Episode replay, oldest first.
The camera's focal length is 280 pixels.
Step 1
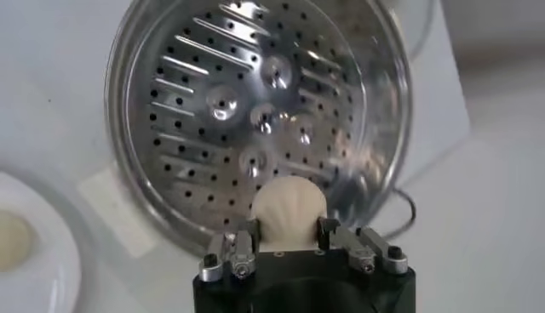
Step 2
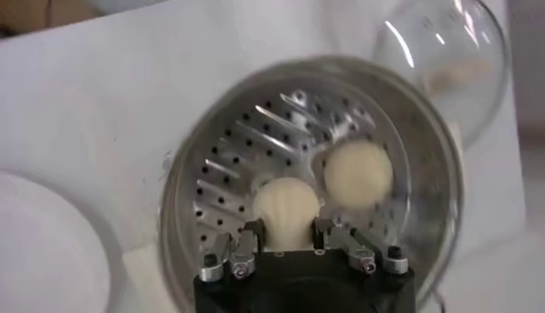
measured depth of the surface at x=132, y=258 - 26 cm
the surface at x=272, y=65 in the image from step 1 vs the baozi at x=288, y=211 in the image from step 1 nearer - the baozi at x=288, y=211 in the image from step 1
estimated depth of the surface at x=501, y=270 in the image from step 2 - 52 cm
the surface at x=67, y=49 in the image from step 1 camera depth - 37 cm
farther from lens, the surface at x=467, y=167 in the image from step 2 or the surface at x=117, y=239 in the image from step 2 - the surface at x=467, y=167 in the image from step 2
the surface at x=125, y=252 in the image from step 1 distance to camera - 43 cm
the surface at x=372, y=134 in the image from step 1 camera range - 33 cm
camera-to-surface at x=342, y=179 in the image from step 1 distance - 33 cm
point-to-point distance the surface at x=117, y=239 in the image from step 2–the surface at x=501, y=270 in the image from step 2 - 68 cm
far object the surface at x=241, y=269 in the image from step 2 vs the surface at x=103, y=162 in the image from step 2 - the surface at x=103, y=162 in the image from step 2
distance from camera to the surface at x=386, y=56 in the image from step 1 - 30 cm
